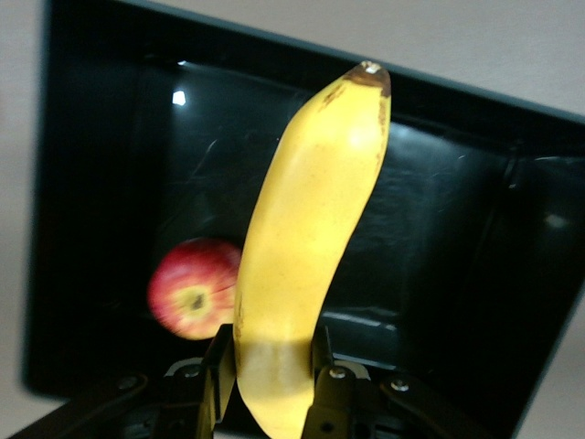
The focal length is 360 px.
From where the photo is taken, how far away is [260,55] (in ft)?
0.70

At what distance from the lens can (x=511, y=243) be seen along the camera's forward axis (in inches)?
10.77

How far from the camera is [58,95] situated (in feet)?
0.62

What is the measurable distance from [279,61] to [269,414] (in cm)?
19.4

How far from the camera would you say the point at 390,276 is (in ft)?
1.01

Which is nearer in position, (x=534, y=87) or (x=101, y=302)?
(x=534, y=87)

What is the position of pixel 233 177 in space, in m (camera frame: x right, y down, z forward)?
(-0.050, -0.037, 0.287)

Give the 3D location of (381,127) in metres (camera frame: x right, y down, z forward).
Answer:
(0.026, -0.029, 0.108)

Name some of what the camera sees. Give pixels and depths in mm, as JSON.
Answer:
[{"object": "box floor", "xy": [457, 228], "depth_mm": 298}, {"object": "banana", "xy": [311, 220], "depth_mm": 114}, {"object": "apple", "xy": [190, 291], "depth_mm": 239}]

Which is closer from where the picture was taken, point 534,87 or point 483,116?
point 483,116

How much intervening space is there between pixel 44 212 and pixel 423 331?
30.6cm

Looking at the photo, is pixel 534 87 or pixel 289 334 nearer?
pixel 289 334

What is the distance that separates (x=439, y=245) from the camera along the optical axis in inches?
11.89

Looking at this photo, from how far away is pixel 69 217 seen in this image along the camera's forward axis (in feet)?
0.74

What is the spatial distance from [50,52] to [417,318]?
323mm

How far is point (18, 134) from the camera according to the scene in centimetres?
28.3

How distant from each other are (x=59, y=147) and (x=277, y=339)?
169 millimetres

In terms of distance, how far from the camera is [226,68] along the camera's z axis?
10.44 inches
